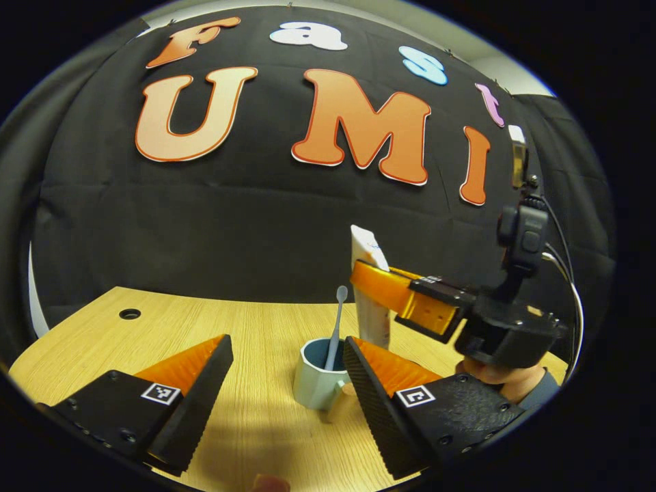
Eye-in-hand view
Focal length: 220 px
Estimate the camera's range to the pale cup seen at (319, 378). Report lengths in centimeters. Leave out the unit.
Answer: 21.3
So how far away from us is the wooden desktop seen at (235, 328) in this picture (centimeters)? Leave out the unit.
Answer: 40.1
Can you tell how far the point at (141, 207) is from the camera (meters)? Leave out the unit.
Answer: 0.376
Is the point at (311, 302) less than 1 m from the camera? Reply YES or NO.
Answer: YES.
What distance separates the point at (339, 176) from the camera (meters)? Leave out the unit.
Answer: 0.494
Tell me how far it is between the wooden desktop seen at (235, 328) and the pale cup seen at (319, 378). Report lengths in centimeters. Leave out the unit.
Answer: 26.6
